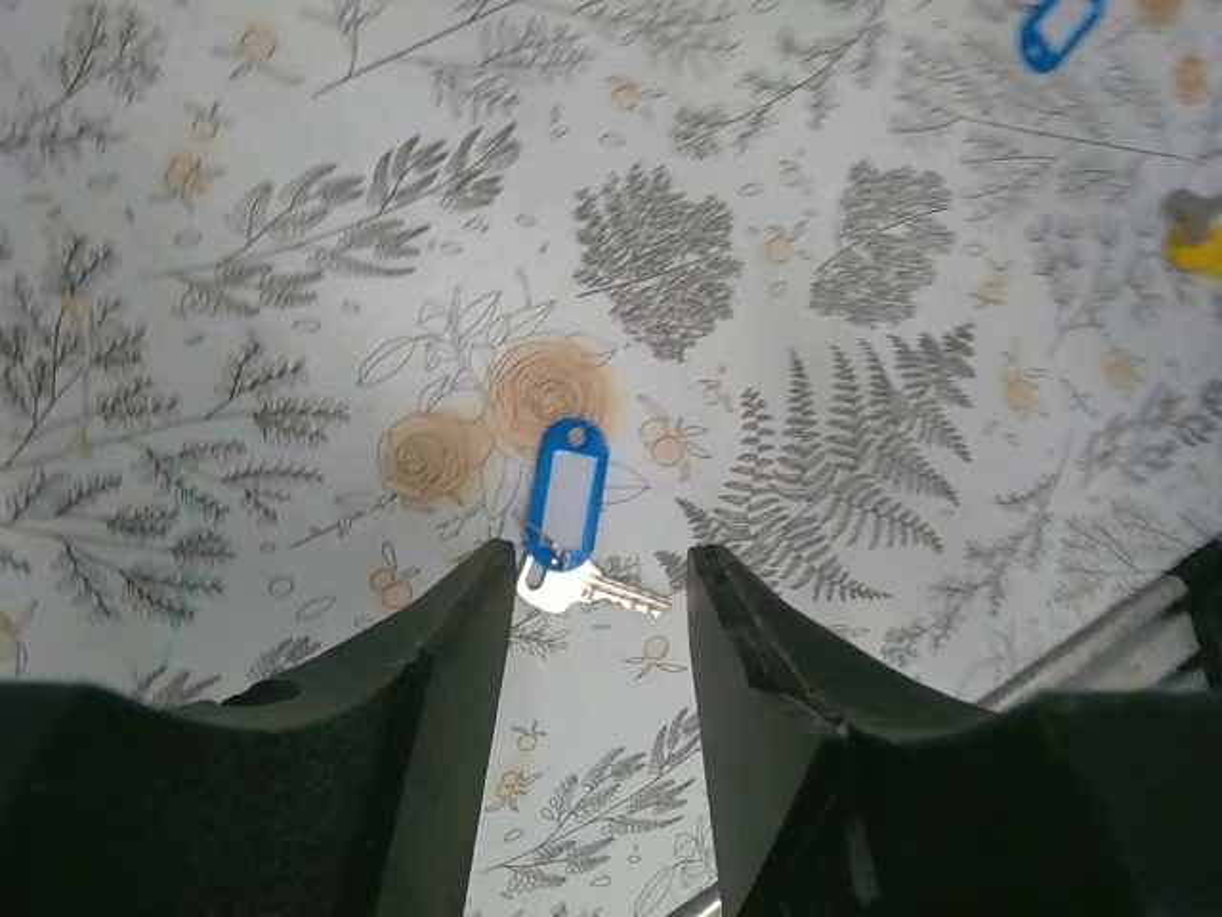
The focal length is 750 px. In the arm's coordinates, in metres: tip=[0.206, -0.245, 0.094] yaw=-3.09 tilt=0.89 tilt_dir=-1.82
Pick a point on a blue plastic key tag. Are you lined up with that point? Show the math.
Blue plastic key tag: pixel (569, 472)
Going straight down, the gripper lands at: (503, 518)
Error right in the image ≈ 0.021 m
Error up in the image ≈ 0.014 m
Image right, in the arm's axes = (cos(yaw), sin(yaw)) = (cos(-3.09), sin(-3.09)) = (-0.999, -0.052)
Image up, in the arm's axes = (-sin(yaw), cos(yaw)) = (0.052, -0.999)
Move = error right × image right + error up × image up = 0.021 × (-0.999, -0.052) + 0.014 × (0.052, -0.999) = (-0.020, -0.015) m
Target = tip + move = (0.206, -0.245) + (-0.020, -0.015) = (0.186, -0.260) m
Distance to move = √((-0.020)² + (-0.015)²) = 0.025 m
Lined up (within 0.02 m)? 0.025 ≥ 0.02, so no
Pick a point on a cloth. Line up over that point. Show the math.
Cloth: pixel (833, 256)
Going straight down, the gripper lands at: (503, 518)
Error right in the image ≈ 0.119 m
Error up in the image ≈ 0.091 m
Image right, in the arm's axes = (cos(yaw), sin(yaw)) = (cos(-3.09), sin(-3.09)) = (-0.999, -0.052)
Image up, in the arm's axes = (-sin(yaw), cos(yaw)) = (0.052, -0.999)
Move = error right × image right + error up × image up = 0.119 × (-0.999, -0.052) + 0.091 × (0.052, -0.999) = (-0.114, -0.097) m
Target = tip + move = (0.206, -0.245) + (-0.114, -0.097) = (0.092, -0.342) m
Distance to move = √((-0.114)² + (-0.097)²) = 0.150 m
Already lined up (within 0.02 m)? 0.150 ≥ 0.02, so no
